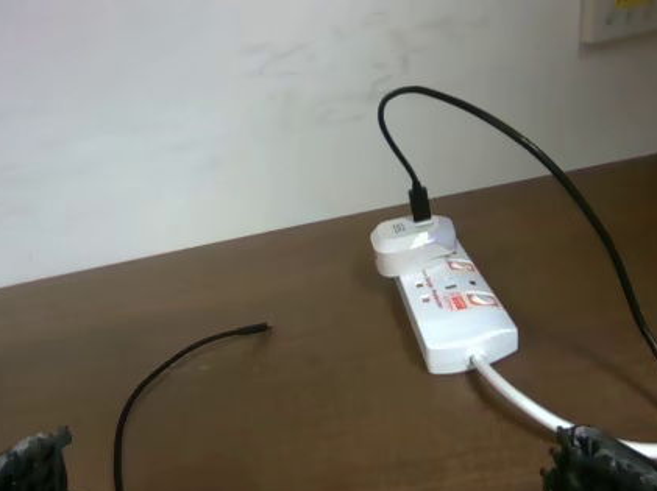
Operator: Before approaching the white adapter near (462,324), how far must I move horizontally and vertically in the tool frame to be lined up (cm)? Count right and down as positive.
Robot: 10.2, 10.1
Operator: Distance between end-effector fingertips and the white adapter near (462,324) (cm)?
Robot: 27.2
